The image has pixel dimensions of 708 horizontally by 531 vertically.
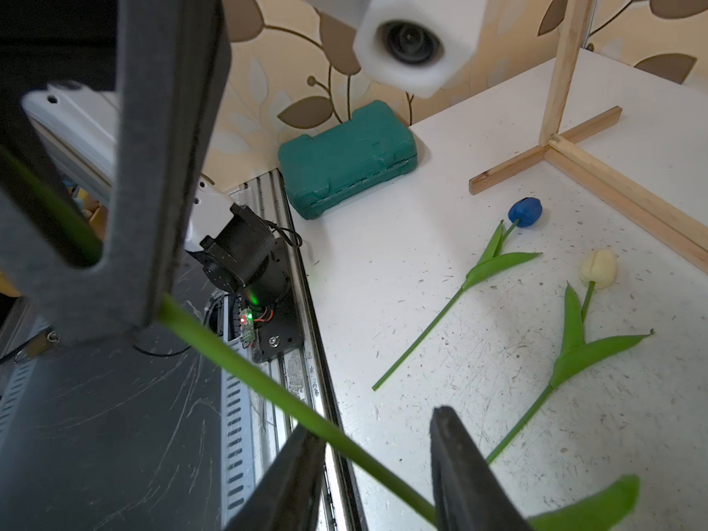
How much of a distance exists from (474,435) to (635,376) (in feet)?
0.541

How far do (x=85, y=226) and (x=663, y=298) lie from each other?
1.512 feet

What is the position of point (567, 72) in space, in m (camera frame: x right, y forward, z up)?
(0.275, 0.361, 0.232)

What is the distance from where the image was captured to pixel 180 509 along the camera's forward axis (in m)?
0.341

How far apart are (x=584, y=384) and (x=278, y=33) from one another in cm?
64.2

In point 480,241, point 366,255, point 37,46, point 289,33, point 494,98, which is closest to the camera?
point 37,46

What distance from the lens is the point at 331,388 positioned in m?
0.370

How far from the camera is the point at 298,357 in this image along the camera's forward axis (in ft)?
1.303

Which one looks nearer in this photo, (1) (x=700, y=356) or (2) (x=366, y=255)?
(1) (x=700, y=356)

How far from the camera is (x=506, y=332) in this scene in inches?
13.19

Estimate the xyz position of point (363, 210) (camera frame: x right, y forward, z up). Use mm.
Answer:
(19, 518, 90)

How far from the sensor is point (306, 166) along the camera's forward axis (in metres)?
0.548

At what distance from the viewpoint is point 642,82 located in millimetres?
482

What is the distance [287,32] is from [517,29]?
47.3 cm

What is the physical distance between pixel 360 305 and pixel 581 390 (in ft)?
0.857

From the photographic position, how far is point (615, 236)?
353 mm

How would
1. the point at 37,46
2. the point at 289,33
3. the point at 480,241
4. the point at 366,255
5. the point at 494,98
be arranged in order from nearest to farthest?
1. the point at 37,46
2. the point at 480,241
3. the point at 366,255
4. the point at 289,33
5. the point at 494,98

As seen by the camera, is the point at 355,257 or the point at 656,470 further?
the point at 355,257

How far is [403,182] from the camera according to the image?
526 millimetres

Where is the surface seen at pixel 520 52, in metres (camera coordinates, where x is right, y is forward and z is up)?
(0.371, 0.629, 0.440)

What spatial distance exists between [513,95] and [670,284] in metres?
0.428

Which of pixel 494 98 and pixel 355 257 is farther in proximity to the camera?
pixel 494 98

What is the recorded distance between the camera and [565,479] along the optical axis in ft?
0.831
